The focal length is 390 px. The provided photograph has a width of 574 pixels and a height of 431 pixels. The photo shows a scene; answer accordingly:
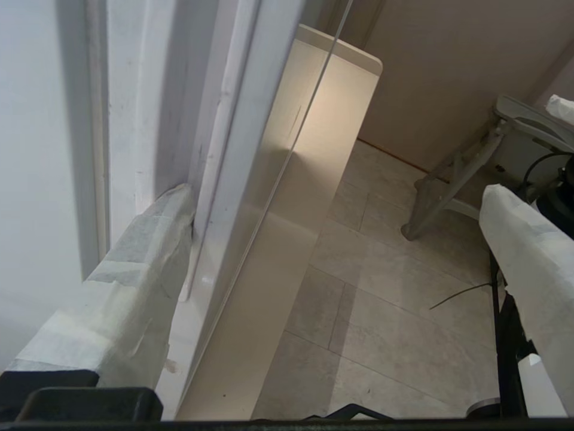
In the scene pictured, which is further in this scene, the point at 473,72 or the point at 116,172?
the point at 473,72

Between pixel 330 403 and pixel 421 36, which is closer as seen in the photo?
pixel 330 403

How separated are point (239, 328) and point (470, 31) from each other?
1.90m

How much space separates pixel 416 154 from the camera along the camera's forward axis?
7.363ft

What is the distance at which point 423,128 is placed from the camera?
6.982 feet

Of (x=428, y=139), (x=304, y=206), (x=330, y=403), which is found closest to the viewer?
(x=304, y=206)

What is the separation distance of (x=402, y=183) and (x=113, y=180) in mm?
2251

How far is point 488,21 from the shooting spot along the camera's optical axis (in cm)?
168.5

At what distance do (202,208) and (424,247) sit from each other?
6.411 ft

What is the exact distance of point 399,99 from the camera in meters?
2.07

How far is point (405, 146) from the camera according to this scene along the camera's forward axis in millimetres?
2243

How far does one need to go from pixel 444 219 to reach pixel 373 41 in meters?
1.03

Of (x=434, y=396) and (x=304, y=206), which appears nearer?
(x=304, y=206)

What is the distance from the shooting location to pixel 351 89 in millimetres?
758

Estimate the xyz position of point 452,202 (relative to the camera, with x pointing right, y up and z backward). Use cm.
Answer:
(75.8, 5.9, -174.4)

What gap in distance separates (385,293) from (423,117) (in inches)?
40.13

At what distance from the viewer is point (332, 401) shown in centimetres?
124.9

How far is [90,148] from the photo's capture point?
129 millimetres

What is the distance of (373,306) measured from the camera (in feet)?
5.20

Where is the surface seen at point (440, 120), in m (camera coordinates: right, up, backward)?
(0.824, 0.513, -2.057)

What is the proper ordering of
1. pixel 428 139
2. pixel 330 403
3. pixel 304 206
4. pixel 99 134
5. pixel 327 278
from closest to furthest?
pixel 99 134
pixel 304 206
pixel 330 403
pixel 327 278
pixel 428 139

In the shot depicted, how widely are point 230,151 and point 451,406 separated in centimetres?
159.8

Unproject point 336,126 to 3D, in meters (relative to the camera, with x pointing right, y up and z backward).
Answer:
(0.084, 0.150, -0.654)
